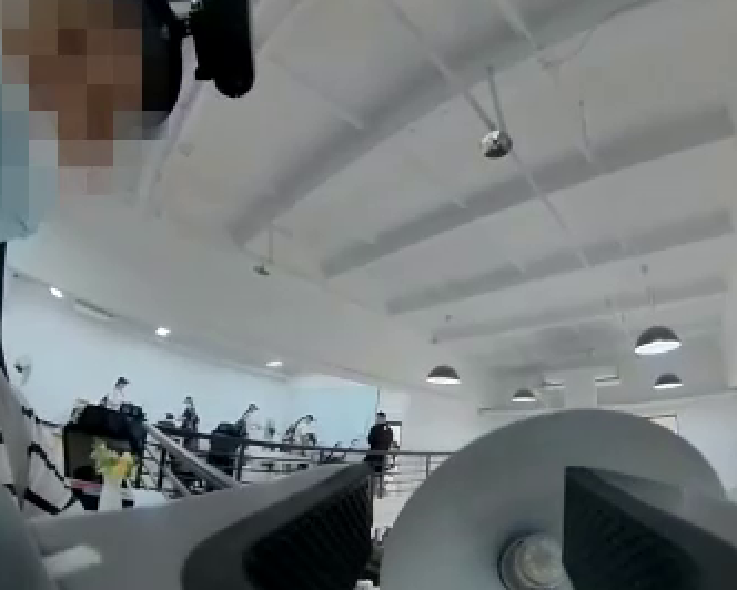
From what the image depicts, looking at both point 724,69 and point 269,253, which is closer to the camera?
point 724,69

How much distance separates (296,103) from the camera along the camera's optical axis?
10.119 feet

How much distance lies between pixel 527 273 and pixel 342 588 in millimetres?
5117

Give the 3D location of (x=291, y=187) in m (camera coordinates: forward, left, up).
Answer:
(4.233, 0.980, 1.327)

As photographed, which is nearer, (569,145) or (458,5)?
(458,5)

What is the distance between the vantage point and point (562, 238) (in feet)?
12.738

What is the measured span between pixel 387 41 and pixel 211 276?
4.336 meters

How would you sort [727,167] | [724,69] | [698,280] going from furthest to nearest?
[698,280] > [727,167] > [724,69]

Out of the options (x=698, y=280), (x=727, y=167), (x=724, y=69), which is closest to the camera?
(x=724, y=69)

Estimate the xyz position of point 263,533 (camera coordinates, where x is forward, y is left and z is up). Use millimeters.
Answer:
(57, 22, -44)

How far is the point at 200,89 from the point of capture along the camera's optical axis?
8.985 ft

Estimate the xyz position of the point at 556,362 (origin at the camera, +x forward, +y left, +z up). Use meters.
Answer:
(5.910, -3.689, -1.376)

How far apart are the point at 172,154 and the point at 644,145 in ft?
16.584

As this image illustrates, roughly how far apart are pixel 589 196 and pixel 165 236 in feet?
18.925

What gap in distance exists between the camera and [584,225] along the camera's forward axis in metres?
3.567

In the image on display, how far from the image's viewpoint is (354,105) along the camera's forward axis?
302.0 centimetres

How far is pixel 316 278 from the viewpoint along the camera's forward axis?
18.640ft

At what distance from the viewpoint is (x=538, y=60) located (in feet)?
6.928

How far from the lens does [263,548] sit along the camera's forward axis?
0.185ft

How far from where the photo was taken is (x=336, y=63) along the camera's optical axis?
2.630 m

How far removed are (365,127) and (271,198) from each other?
5.934 feet

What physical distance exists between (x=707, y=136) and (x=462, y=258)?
11.310ft
